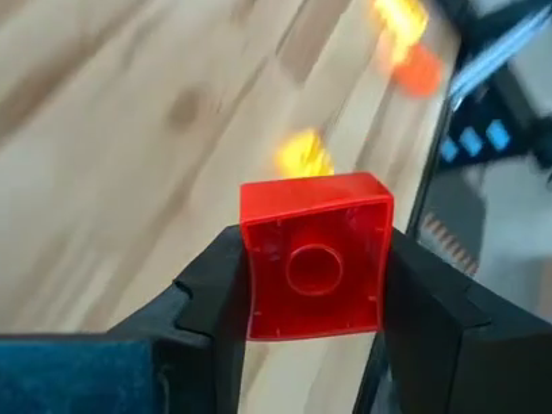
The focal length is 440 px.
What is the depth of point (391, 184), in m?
0.439
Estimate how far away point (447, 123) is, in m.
0.539
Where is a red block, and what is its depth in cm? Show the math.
Location: (315, 219)
Endpoints: (313, 177), (326, 335)
Span in pixels = √((326 − 313)² + (335 − 177)²) = 159 px
True span ≈ 3.6 cm
Distance from the camera = focal length × true span ÷ span in pixels = 440 × 3.6 ÷ 159 = 10.0 cm
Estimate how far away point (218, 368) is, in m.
0.070
